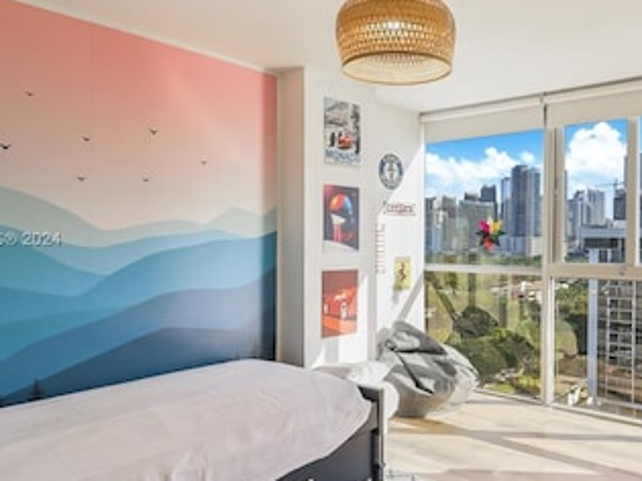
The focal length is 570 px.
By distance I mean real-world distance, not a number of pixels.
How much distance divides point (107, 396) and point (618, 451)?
291 centimetres

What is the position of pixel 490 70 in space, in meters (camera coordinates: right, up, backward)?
(1.15, 1.15, -3.70)

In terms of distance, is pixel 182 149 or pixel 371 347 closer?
pixel 182 149

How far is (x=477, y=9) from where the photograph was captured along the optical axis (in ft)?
8.89

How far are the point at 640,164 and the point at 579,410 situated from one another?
6.36 ft

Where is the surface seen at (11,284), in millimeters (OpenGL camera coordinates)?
(-1413, -209, -3151)

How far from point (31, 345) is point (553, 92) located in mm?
3647

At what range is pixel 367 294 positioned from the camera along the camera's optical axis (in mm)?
4504

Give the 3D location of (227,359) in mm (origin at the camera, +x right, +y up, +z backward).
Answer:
(-547, -760, -3886)

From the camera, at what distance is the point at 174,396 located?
9.86 feet

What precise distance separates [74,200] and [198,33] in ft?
3.67

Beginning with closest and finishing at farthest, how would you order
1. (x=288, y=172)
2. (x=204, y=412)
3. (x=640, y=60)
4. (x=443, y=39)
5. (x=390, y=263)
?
(x=443, y=39) → (x=204, y=412) → (x=640, y=60) → (x=288, y=172) → (x=390, y=263)

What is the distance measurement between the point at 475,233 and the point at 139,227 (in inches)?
105

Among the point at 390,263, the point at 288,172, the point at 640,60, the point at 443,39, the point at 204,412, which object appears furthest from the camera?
the point at 390,263

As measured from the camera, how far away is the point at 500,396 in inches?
183

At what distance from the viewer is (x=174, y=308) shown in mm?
3661

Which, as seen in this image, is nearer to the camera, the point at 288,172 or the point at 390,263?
the point at 288,172

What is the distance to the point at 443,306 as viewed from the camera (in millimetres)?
5065

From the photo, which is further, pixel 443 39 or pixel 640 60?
pixel 640 60

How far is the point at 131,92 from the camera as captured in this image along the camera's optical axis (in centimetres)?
350

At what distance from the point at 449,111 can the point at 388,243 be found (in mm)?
1271

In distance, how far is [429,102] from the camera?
184 inches

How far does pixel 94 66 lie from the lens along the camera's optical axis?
337 centimetres
